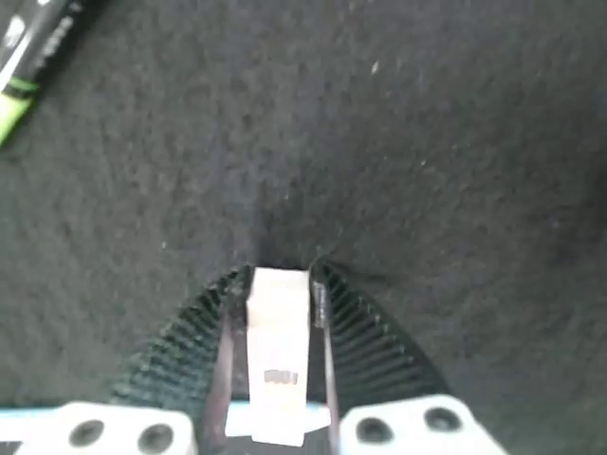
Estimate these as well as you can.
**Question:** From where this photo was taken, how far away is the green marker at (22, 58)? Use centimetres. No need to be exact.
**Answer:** 10 centimetres

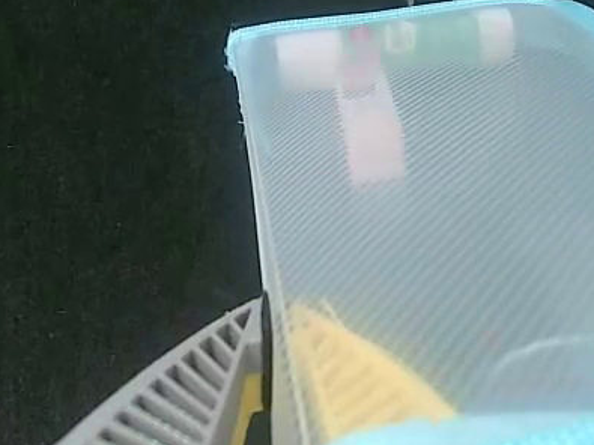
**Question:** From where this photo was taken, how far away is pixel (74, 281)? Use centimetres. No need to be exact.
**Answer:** 23 centimetres

